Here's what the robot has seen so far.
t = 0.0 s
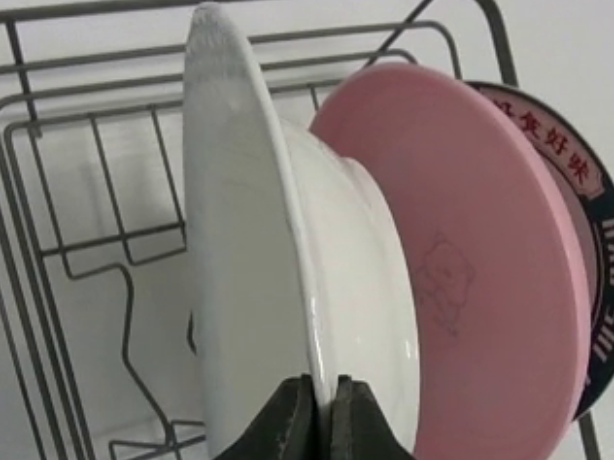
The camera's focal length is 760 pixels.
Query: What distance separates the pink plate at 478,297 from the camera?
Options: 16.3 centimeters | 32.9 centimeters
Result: 32.9 centimeters
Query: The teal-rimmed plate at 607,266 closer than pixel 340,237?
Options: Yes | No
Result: No
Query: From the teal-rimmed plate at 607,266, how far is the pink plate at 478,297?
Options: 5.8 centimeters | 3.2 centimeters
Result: 5.8 centimeters
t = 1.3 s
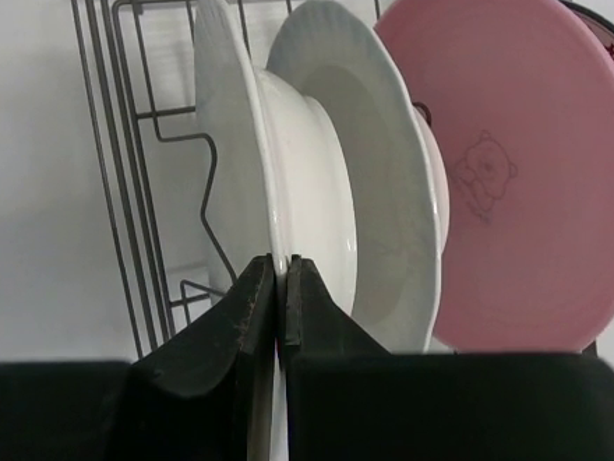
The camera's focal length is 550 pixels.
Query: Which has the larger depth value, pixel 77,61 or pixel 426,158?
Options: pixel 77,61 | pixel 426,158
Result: pixel 77,61
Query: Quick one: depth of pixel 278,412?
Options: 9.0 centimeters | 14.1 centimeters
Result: 14.1 centimeters
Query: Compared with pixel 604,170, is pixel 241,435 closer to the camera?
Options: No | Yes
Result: Yes
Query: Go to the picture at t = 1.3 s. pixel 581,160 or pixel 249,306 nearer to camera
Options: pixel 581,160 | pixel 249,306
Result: pixel 249,306
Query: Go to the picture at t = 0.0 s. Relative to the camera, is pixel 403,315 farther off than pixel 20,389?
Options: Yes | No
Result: No
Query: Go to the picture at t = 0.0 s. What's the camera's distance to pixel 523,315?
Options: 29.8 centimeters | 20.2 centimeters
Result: 29.8 centimeters
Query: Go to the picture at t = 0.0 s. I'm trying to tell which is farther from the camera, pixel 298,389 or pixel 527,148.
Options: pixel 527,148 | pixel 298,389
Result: pixel 527,148
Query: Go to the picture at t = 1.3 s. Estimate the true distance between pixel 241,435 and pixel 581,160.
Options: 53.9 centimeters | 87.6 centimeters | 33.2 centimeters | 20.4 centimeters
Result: 20.4 centimeters
